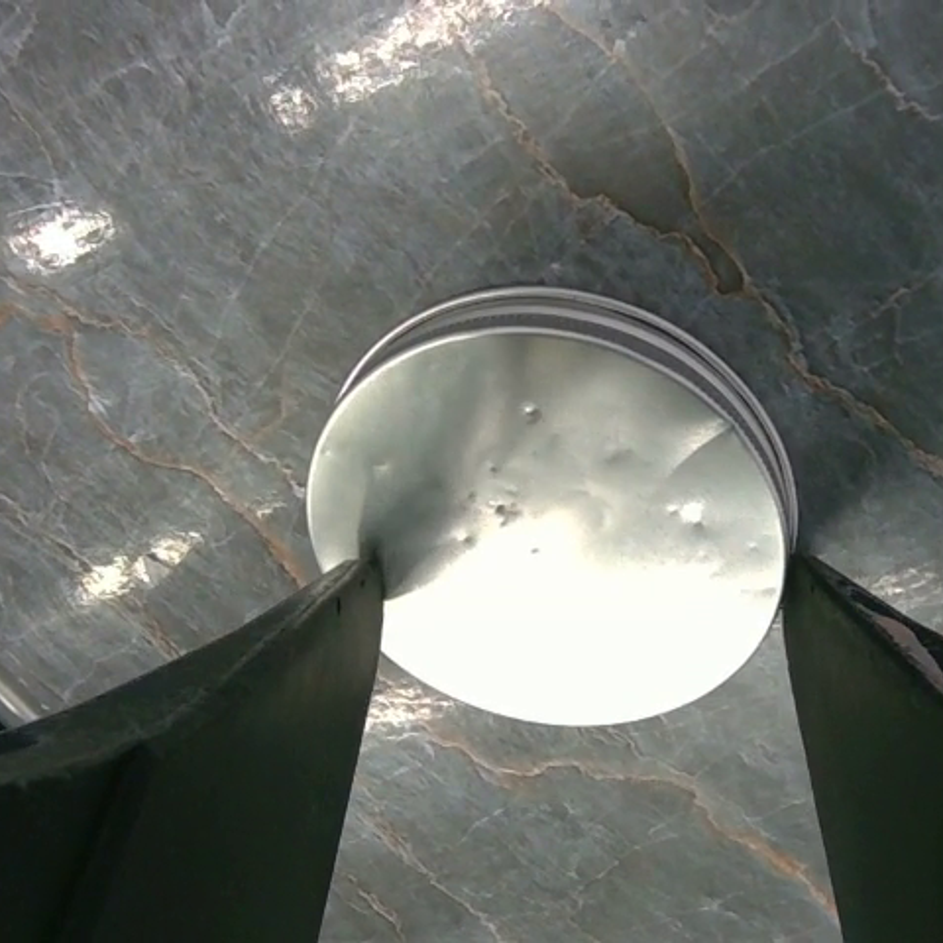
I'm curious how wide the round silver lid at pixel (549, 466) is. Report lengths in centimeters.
8 cm
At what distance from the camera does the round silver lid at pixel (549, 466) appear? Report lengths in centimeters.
13 cm
